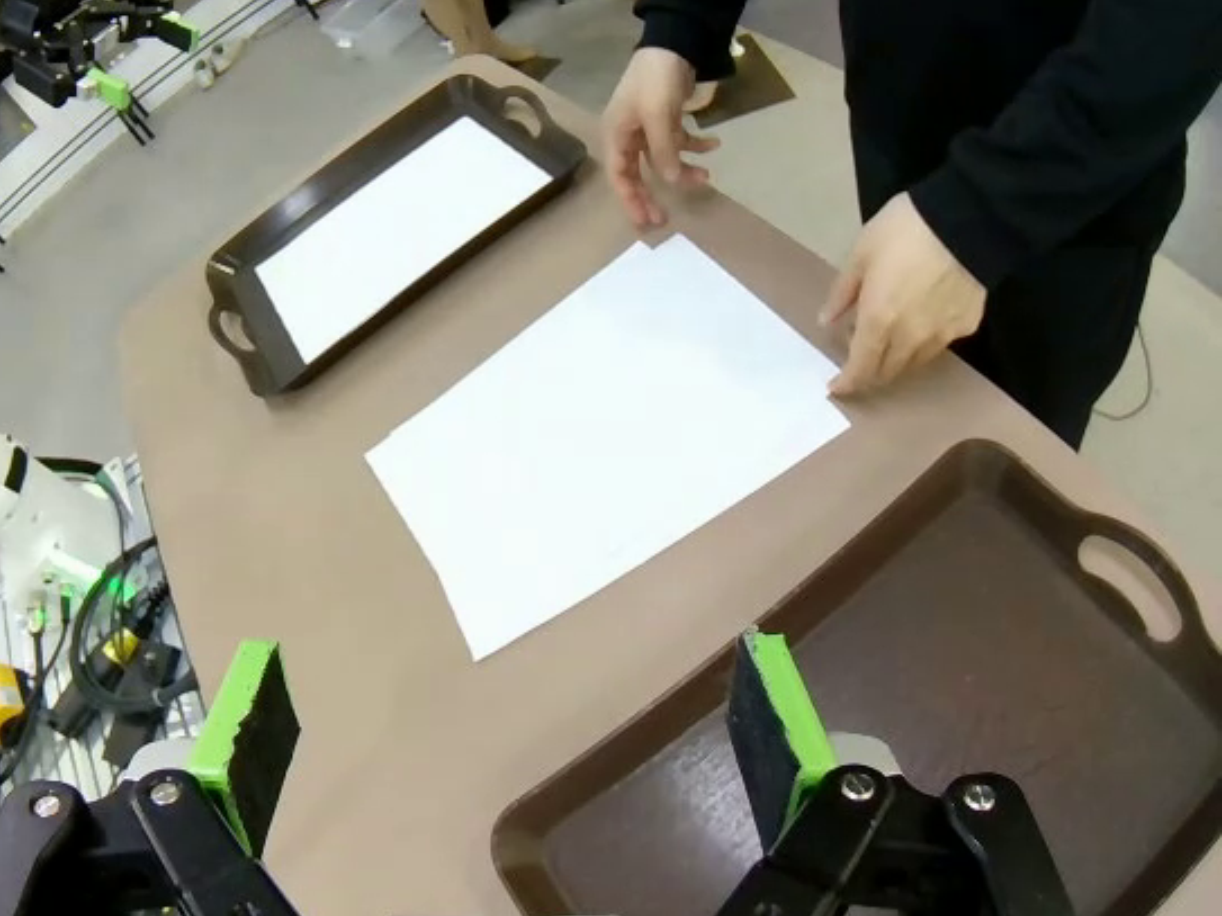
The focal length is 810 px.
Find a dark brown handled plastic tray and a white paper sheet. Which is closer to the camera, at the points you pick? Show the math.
Dark brown handled plastic tray: pixel (955, 638), depth ≈ 40.4 cm
White paper sheet: pixel (660, 397), depth ≈ 58.5 cm
Depths: 40.4 < 58.5
Closer to the camera: dark brown handled plastic tray
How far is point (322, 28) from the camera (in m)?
3.433
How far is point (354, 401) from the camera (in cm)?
71.3
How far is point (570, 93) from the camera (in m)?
2.394
